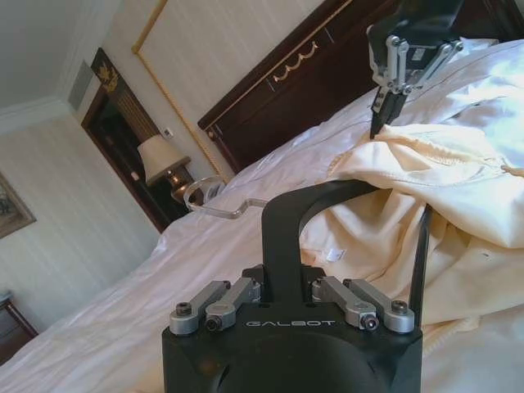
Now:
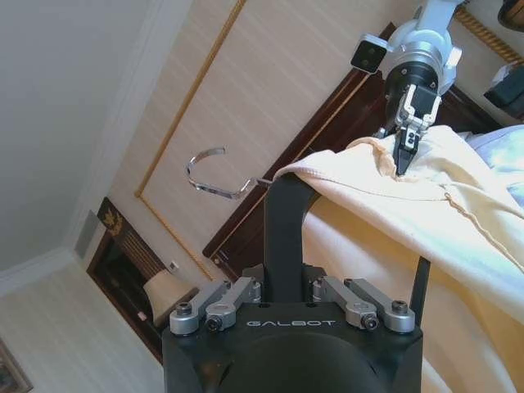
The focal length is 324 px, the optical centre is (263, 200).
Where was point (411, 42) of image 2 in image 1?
out of view
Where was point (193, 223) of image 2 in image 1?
[191, 91]
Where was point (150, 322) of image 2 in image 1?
[142, 183]
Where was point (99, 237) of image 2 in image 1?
[93, 92]
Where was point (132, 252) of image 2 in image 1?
[127, 112]
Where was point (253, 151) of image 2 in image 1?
[264, 22]
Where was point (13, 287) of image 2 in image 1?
[8, 127]
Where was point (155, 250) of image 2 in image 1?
[150, 113]
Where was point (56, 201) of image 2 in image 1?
[46, 41]
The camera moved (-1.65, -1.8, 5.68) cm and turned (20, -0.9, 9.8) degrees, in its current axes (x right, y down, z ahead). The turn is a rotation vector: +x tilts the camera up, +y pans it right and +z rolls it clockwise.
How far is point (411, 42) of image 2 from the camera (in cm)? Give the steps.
Same point in image 1: out of view, so can't triangulate
Estimated depth ≈ 44.3 cm
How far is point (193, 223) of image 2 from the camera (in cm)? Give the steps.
Same point in image 1: (191, 91)
Lens distortion: small
With the camera's turn undone = (191, 91) rotated by (-20, 0.9, -9.8) degrees = (192, 220)
Shift in y = 220 − 223 = -3 px, too small to triangulate
Estimated depth ≈ 259.7 cm
